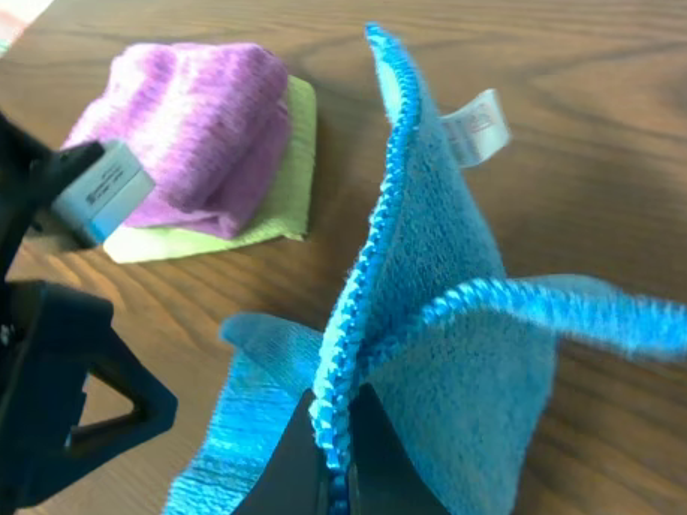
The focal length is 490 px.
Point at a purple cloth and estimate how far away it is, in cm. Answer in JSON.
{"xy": [190, 105], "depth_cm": 28.2}
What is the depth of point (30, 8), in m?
0.809
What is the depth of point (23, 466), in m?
0.129
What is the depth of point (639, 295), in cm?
23.3
